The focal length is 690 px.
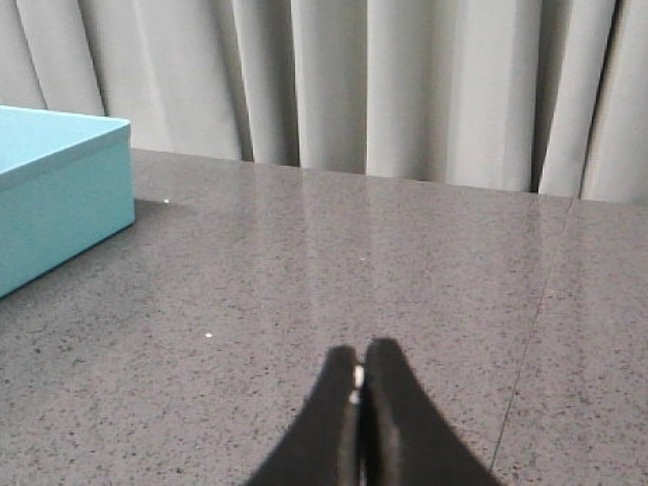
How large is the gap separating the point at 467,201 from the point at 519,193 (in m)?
0.059

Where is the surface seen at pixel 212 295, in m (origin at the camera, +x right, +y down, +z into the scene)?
(-0.088, 0.041, 0.557)

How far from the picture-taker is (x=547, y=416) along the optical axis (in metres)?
0.409

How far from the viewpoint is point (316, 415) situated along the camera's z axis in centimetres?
9.0

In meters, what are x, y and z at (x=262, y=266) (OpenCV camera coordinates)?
(-0.053, 0.020, 0.599)

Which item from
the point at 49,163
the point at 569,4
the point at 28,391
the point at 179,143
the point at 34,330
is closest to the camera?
the point at 28,391

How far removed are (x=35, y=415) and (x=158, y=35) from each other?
0.521 metres

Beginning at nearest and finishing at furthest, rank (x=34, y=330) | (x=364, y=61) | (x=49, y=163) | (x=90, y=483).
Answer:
(x=90, y=483), (x=34, y=330), (x=49, y=163), (x=364, y=61)

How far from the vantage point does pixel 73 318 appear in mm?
539

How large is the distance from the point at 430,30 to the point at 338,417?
2.216 feet

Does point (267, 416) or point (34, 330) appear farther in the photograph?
point (34, 330)

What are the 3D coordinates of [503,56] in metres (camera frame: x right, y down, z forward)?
(0.175, -0.181, 0.658)

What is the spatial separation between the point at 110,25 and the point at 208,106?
16.6 cm

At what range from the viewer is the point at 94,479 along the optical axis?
1.272 ft

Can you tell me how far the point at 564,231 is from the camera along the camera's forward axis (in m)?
0.629

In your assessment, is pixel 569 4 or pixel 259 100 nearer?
pixel 569 4

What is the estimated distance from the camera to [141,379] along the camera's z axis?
0.464m

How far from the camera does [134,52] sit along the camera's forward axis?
2.847 ft

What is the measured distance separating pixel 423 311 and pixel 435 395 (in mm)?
99

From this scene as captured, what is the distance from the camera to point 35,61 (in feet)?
2.978

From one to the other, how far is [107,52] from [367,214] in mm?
436

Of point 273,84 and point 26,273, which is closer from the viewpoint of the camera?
point 26,273

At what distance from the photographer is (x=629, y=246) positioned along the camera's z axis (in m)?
0.594
